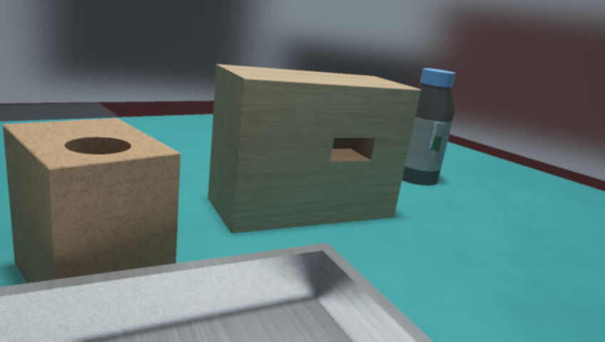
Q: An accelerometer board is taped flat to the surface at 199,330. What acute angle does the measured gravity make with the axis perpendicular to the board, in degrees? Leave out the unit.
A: 0
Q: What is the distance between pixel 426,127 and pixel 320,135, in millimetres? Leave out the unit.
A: 163
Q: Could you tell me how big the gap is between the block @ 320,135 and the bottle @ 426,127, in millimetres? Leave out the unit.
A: 68
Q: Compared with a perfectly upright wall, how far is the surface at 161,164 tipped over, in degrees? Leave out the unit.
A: 0
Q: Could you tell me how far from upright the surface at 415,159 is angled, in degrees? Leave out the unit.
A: 0
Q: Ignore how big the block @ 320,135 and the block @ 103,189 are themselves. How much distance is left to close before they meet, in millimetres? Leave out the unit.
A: 62
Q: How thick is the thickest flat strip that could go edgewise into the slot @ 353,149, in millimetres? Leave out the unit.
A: 17
